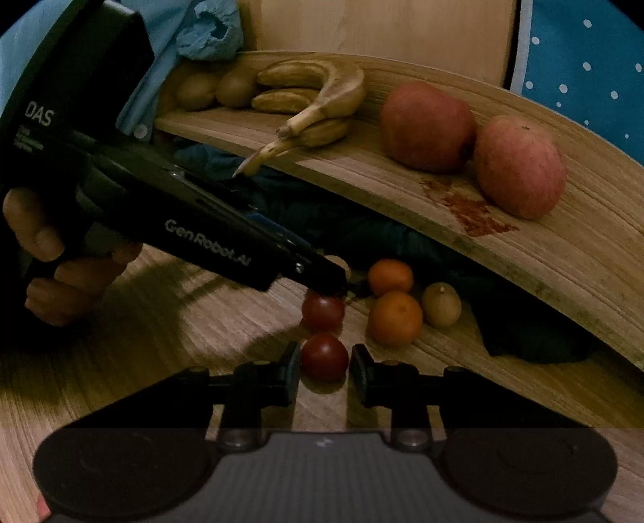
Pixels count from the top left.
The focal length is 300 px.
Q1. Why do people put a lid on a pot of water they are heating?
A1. A lid keeps the heat in, so the water boils sooner.

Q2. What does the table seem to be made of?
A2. It seems to be made of wood.

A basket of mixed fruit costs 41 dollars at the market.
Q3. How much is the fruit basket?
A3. The fruit basket costs 41 dollars.

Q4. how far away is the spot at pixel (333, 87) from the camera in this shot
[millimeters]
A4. 173 millimetres

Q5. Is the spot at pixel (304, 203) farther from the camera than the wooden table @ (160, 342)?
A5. yep

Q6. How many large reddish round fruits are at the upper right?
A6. There are two large reddish fruits there.

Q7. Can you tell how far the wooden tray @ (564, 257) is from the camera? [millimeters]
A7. 133 millimetres

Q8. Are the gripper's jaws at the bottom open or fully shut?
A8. The jaws are open, with a gap between them.

